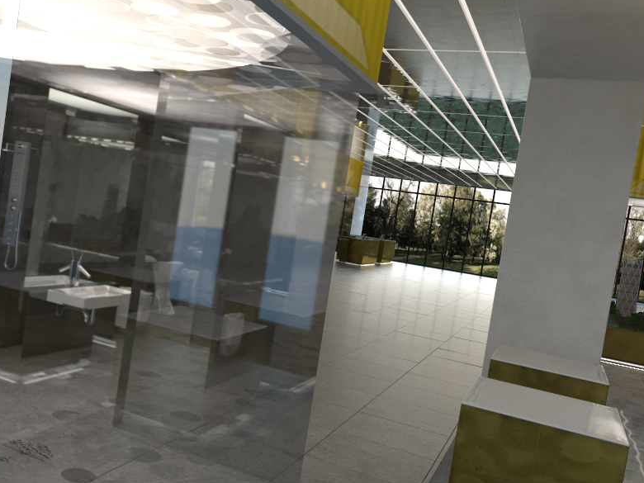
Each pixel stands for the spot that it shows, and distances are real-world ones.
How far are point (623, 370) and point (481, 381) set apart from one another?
40.1ft

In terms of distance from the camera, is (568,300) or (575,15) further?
(568,300)

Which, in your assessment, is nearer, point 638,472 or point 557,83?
point 638,472

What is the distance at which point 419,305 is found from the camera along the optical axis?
25.7 m

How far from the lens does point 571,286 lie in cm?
1250

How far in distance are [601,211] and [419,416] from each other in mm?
4472

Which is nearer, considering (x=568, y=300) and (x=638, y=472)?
(x=638, y=472)

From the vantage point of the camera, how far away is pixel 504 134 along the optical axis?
23.9 m

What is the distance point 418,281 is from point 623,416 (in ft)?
78.2

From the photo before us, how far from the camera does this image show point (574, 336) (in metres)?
12.5

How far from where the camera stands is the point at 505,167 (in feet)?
113

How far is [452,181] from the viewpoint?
48584mm

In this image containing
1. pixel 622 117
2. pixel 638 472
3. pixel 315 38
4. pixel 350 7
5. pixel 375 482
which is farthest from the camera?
pixel 622 117

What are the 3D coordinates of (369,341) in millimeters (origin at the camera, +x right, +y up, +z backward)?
(971, -2216, -16432)

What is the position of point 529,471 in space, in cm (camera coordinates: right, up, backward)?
(173, -199, -679)

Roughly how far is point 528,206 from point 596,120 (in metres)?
1.65

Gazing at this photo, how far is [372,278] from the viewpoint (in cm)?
3426

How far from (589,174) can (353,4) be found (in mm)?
7709

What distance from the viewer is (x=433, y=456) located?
9.01m

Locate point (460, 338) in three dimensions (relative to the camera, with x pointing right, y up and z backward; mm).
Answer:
(3364, -2472, -19400)

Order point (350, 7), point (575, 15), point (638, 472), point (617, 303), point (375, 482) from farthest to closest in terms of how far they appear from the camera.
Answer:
1. point (617, 303)
2. point (638, 472)
3. point (575, 15)
4. point (375, 482)
5. point (350, 7)

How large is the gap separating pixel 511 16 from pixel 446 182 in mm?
40287

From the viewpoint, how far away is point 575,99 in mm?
12495
